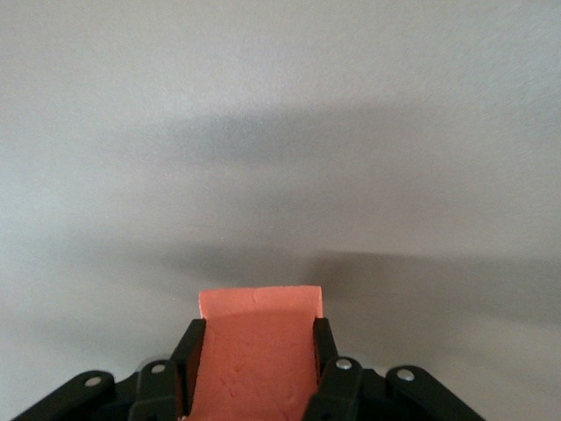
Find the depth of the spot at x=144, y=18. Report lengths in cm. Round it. 22cm
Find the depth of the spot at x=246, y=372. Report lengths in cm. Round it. 14cm
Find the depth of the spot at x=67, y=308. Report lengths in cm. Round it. 32cm
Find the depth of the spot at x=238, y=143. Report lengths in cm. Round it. 22cm
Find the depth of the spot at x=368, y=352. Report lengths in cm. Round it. 23cm
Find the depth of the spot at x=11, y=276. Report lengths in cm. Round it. 34cm
